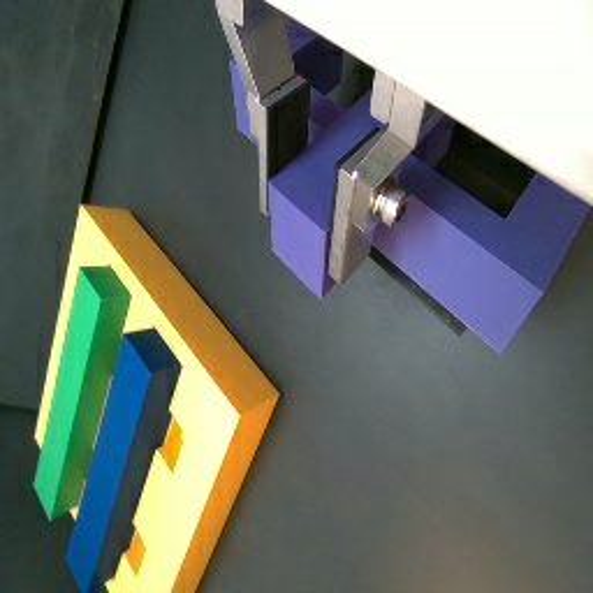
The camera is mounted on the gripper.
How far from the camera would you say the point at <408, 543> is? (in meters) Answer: 0.245 meters, roughly.
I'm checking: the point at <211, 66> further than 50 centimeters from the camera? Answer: no
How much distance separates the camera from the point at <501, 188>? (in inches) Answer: That's 7.9 inches.
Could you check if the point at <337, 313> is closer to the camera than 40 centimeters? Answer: yes
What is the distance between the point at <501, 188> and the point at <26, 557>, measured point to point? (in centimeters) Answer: Estimated: 53.8 centimeters.
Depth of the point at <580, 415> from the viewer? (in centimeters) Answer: 19.2 centimeters, roughly.
